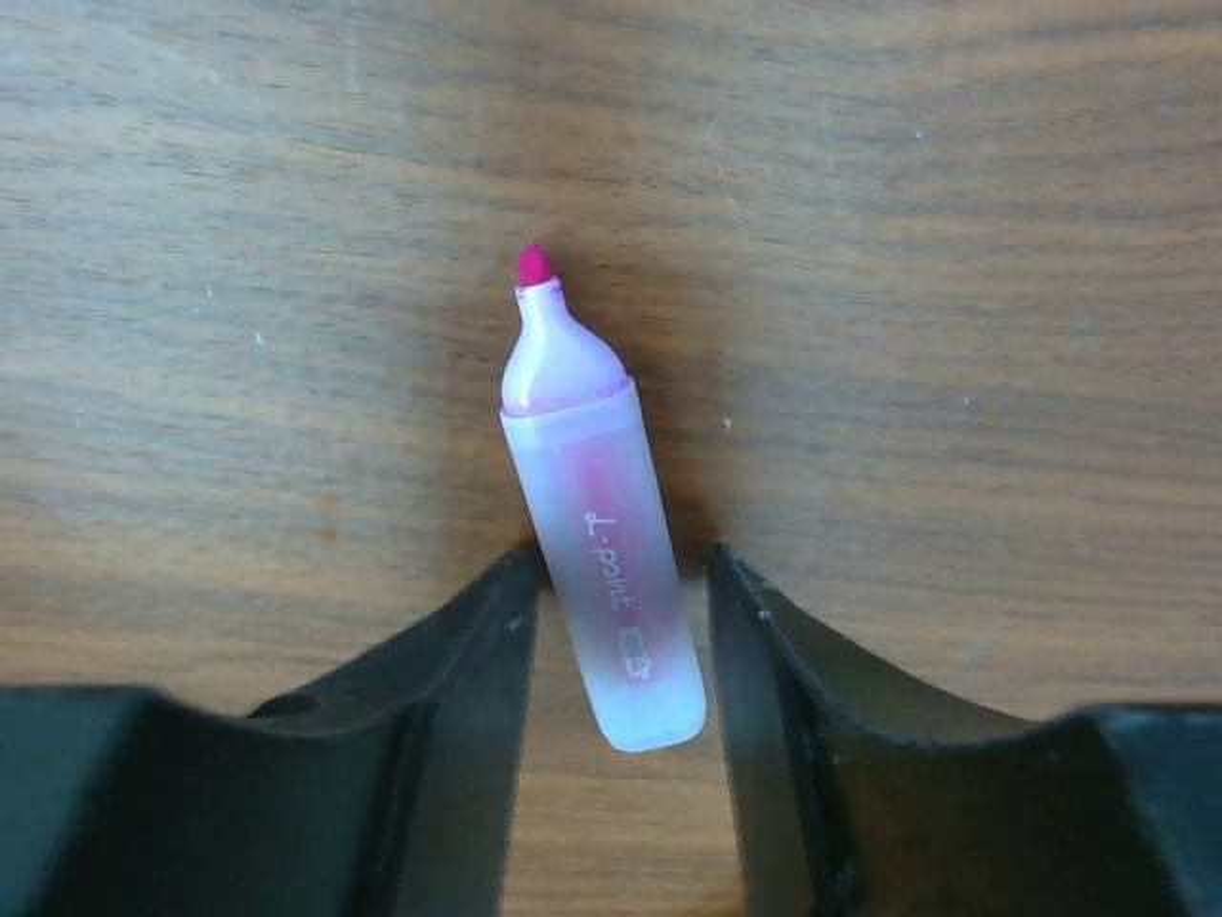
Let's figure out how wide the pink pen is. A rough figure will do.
0.02 m
